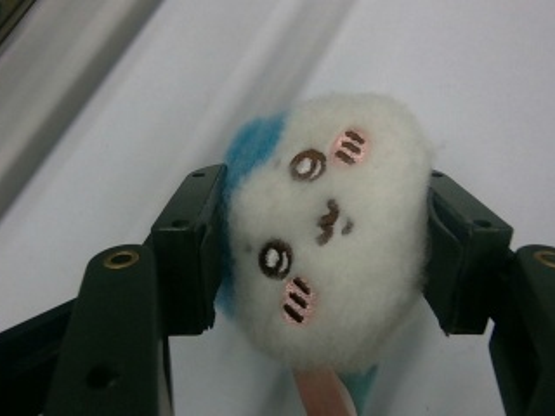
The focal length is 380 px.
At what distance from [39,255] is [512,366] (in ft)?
0.47

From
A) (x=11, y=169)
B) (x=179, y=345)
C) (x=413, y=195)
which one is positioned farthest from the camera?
(x=11, y=169)

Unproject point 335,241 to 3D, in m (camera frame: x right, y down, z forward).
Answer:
(0.013, 0.008, 0.086)

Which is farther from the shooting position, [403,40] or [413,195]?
[403,40]

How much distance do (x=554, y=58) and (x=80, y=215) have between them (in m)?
0.19

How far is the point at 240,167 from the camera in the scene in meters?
0.10

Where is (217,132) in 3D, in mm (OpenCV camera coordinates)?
(-22, -28, 141)

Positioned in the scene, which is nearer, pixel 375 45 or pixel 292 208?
pixel 292 208

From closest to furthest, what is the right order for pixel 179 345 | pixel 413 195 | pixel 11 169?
pixel 413 195, pixel 179 345, pixel 11 169

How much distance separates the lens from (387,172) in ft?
0.29

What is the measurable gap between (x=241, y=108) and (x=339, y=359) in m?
0.10

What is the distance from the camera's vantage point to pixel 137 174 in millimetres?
139

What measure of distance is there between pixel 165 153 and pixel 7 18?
0.09 meters

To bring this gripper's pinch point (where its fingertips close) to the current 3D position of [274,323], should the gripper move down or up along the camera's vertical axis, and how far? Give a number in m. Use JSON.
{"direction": "down", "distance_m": 0.025}

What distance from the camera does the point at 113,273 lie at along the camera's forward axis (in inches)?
2.75

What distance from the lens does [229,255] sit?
96 mm

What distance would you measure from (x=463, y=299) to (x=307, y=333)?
0.114ft

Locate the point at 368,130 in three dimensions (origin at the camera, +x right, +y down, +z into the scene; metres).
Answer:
(0.022, -0.019, 0.091)

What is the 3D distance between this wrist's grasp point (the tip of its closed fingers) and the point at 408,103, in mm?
62

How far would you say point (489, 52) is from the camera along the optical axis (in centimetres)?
14.4

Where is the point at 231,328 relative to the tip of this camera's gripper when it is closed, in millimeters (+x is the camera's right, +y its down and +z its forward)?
(-27, 37, 11)

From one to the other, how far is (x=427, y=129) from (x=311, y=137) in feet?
0.21

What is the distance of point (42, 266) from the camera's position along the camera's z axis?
13.2 centimetres

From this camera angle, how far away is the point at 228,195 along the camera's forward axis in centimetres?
9.8

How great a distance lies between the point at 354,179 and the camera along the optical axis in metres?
0.09

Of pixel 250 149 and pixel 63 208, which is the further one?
pixel 63 208

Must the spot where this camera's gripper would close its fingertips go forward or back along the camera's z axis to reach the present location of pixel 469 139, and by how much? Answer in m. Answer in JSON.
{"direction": "forward", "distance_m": 0.024}
